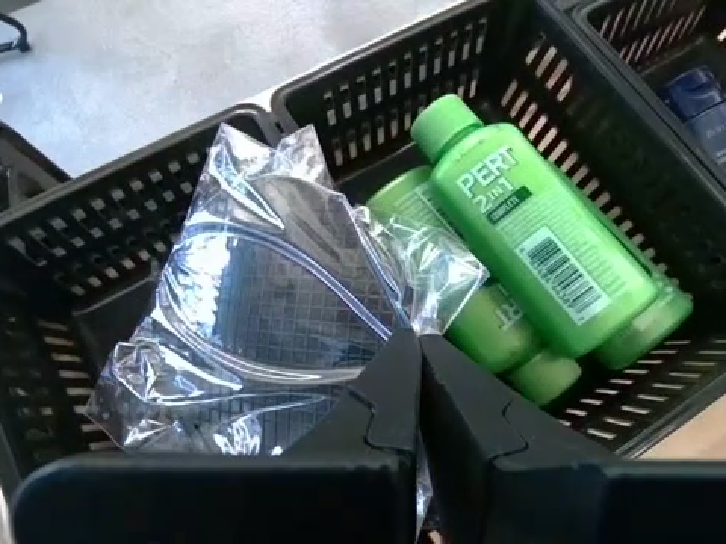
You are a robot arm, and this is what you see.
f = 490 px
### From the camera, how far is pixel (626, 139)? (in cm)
17.3

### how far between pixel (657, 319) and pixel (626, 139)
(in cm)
6.4

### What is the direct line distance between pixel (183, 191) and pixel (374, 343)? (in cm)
9.3

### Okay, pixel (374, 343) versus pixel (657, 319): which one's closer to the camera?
pixel (374, 343)

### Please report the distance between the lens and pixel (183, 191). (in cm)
17.6

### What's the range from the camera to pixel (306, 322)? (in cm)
13.8

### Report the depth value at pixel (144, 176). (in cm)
16.4

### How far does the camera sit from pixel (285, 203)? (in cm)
14.9

